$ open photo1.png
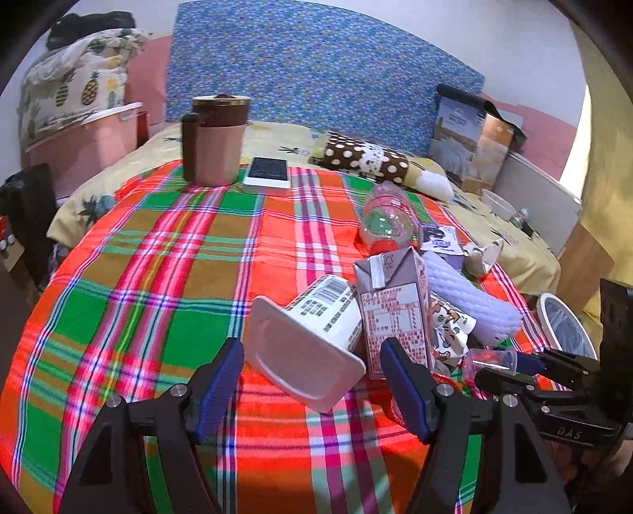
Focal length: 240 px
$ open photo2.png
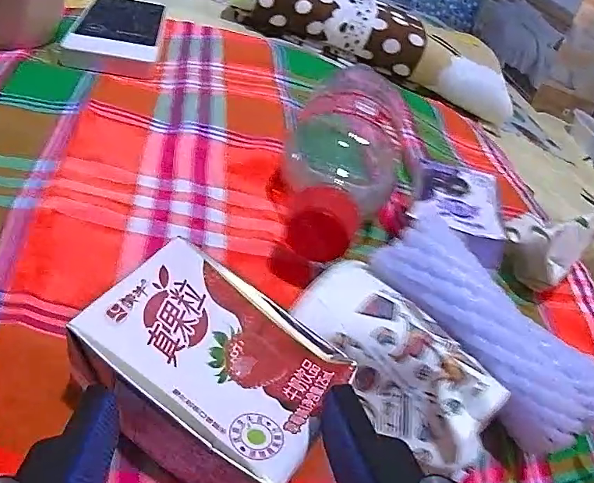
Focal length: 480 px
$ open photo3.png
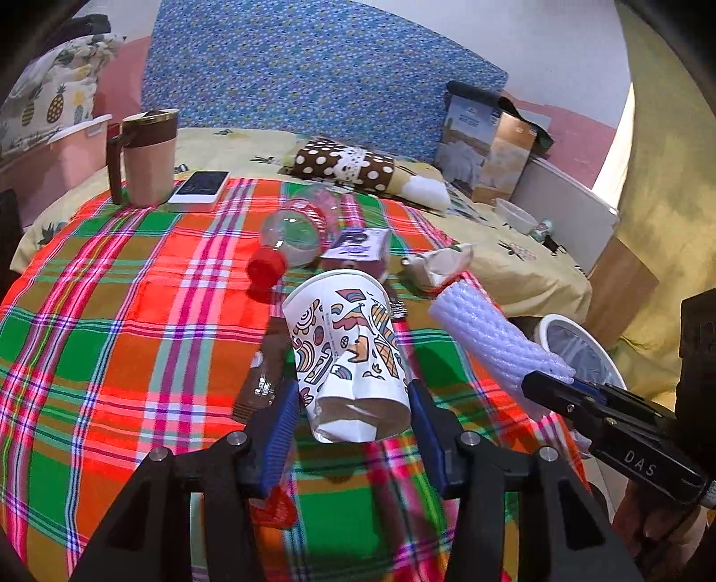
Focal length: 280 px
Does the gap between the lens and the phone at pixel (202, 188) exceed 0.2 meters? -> Yep.
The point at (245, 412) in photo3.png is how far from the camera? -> It's 0.147 meters away.
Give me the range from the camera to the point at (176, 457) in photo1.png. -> Approximately 0.043 meters.
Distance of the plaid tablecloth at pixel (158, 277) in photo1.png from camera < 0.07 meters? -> Nope.
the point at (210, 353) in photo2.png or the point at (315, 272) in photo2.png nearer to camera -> Closer: the point at (210, 353) in photo2.png
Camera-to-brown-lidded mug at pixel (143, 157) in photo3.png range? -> The depth is 0.231 meters.
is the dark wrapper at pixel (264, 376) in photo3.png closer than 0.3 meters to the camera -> Yep.
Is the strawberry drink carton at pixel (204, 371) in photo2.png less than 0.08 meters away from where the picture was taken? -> Nope.
